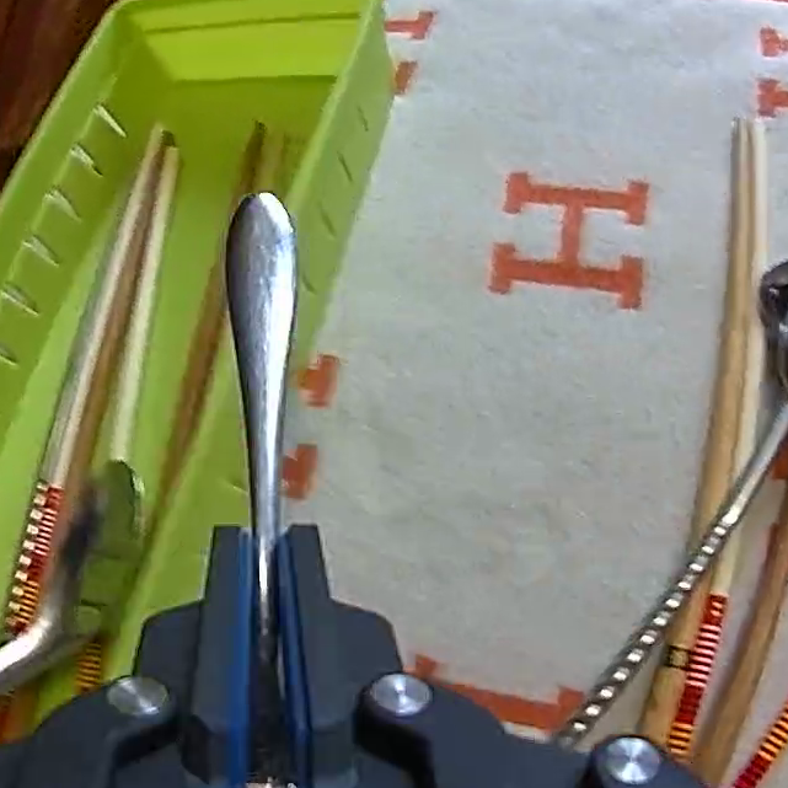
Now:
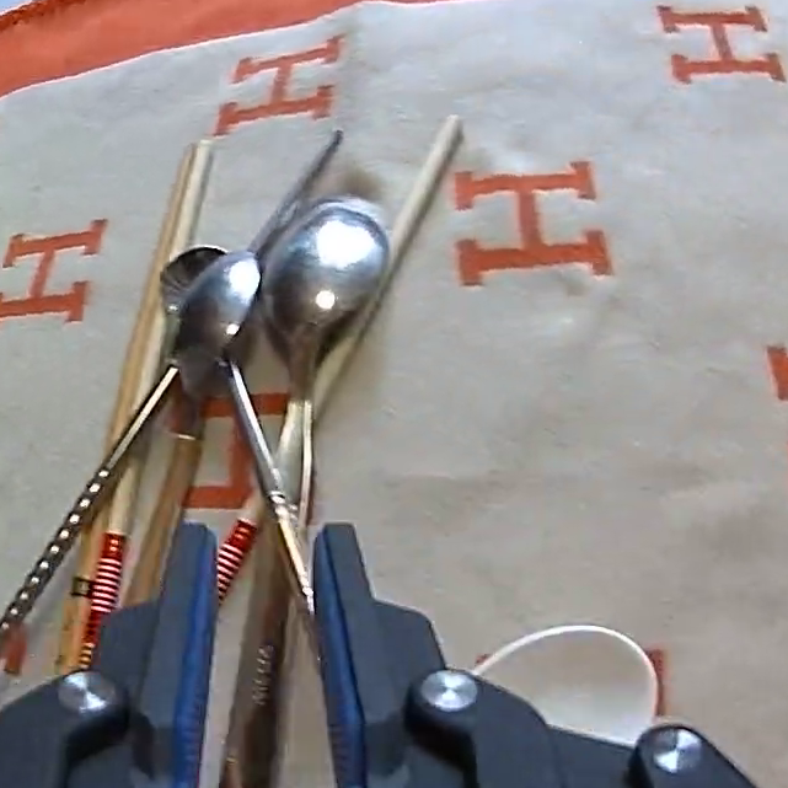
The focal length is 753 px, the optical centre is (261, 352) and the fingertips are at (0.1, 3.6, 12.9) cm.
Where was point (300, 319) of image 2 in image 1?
out of view
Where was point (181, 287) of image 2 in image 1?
[783, 301]
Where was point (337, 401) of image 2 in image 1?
out of view
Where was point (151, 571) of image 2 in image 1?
[759, 642]
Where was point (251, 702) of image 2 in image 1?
out of view
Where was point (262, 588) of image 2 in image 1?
out of view
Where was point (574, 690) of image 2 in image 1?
out of view
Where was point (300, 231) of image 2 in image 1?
out of view
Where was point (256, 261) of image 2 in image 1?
out of view
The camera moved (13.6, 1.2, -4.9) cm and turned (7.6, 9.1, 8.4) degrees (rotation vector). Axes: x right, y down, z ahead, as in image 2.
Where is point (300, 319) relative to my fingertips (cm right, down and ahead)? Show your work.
Match in image 1: out of view, so can't triangulate
Estimated depth ≈ 21.2 cm
Right of the camera = (x - centre x) · depth / focal length = (300 - 261) · 21.2 / 753 = 1.1 cm
Down from the camera = (y - centre y) · depth / focal length = (319 - 352) · 21.2 / 753 = -0.9 cm
From the fingertips = (right, down, depth) - fingertips = (1.1, -0.9, 21.2) - (0.1, 3.6, 12.9) = (1.0, -4.5, 8.3) cm
Between the fingers? no
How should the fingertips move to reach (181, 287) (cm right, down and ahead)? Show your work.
Match in image 1: (783, 301)
Lens distortion: too large to triangulate
Estimated depth ≈ 23.5 cm
Right of the camera = (x - centre x) · depth / focal length = (181 - 261) · 23.5 / 753 = -2.5 cm
Down from the camera = (y - centre y) · depth / focal length = (287 - 352) · 23.5 / 753 = -2.0 cm
From the fingertips = (right, down, depth) - fingertips = (-2.5, -2.0, 23.5) - (0.1, 3.6, 12.9) = (-2.6, -5.6, 10.6) cm
Between the fingers? no
